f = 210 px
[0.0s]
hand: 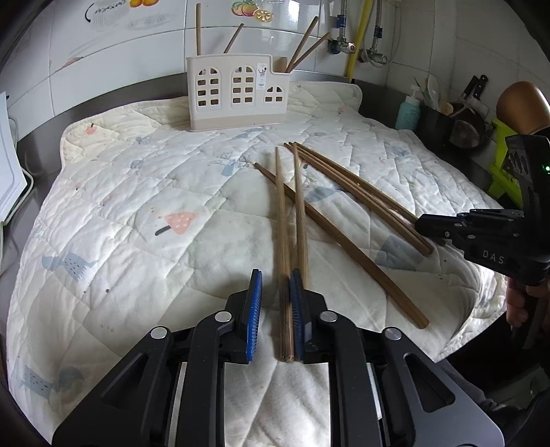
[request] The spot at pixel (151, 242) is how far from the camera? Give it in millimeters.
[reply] 147 millimeters
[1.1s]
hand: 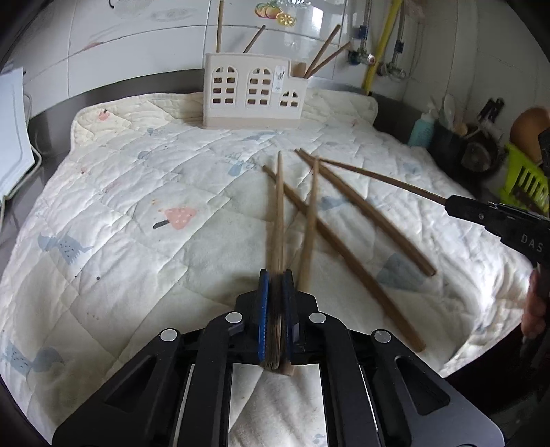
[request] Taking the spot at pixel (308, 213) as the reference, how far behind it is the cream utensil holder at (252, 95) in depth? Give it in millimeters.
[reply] 136 millimeters
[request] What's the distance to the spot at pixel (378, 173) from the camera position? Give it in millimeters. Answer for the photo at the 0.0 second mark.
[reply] 260 millimeters
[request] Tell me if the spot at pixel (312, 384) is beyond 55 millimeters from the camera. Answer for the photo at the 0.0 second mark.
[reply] yes
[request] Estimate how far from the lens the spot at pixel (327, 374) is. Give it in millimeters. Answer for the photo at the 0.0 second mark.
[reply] 90 millimeters
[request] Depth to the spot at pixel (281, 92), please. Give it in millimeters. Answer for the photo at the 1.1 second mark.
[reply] 333 millimeters
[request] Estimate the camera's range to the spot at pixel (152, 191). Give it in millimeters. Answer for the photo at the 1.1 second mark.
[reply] 185 millimeters
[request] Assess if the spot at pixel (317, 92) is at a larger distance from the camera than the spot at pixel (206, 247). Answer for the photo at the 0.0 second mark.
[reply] yes
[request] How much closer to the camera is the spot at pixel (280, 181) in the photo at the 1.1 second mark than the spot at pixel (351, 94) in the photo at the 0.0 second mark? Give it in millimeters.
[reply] 290 millimeters
